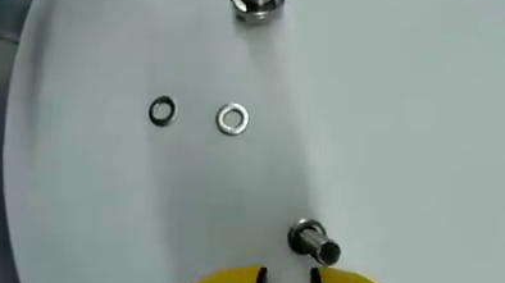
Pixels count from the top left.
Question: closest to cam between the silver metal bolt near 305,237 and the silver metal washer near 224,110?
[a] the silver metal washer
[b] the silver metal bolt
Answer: [b]

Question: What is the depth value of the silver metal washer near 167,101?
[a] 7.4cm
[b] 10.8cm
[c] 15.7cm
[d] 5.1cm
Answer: [c]

